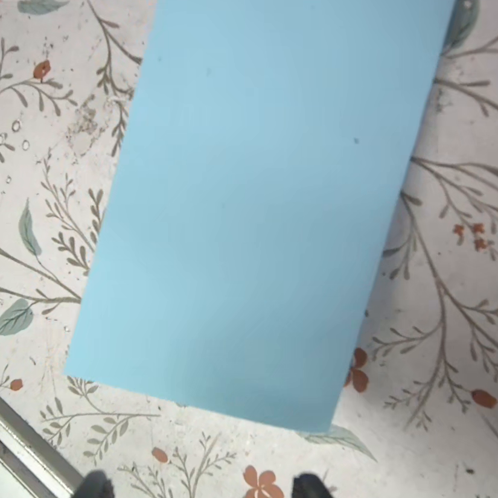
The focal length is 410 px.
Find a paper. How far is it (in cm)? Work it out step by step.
Pixel: (300, 20)
Edges: (130, 109), (402, 177)
Apparent size = sqrt((402 - 130)**2 + (177 - 109)**2) = 280 px
True size ~ 9.6 cm
Depth = focal length * true size / apparent size = 410 * 9.6 / 280 = 14.1 cm
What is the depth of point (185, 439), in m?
0.19
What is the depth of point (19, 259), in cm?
21.6
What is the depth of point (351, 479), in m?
0.17
